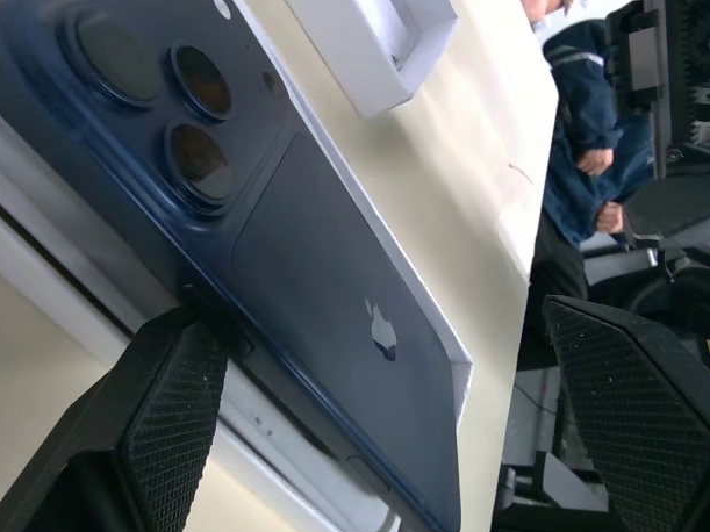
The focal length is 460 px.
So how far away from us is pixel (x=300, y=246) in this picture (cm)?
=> around 10.8 cm
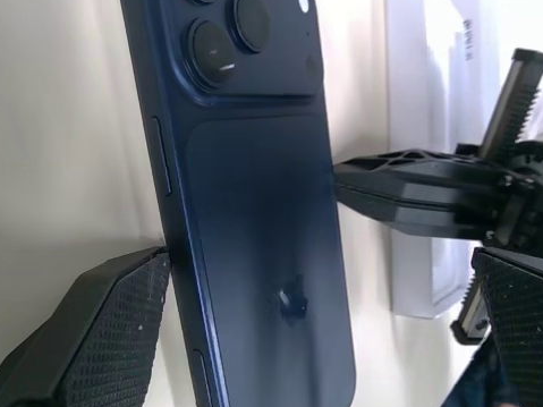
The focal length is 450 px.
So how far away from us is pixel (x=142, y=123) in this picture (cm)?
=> around 9.7 cm
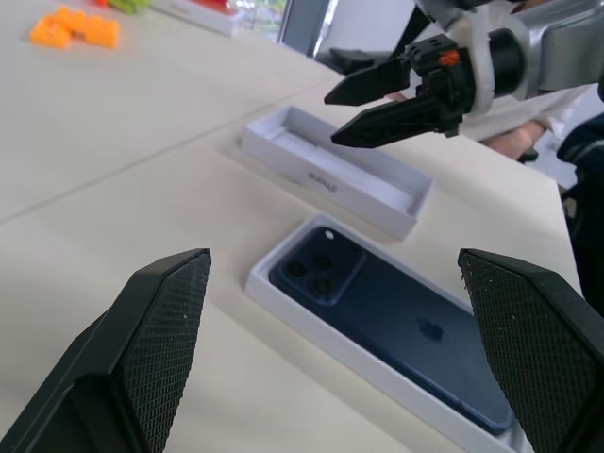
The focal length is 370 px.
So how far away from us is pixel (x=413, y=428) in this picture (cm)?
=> around 19.4 cm
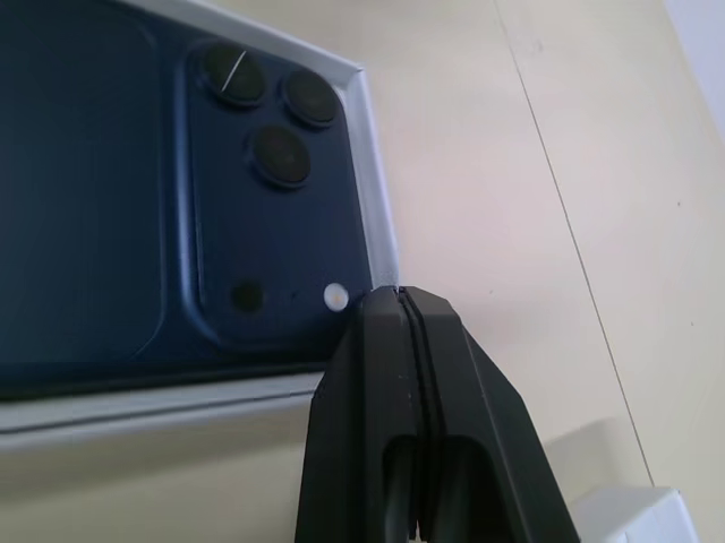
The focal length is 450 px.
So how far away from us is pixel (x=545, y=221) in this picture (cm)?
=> around 20.5 cm
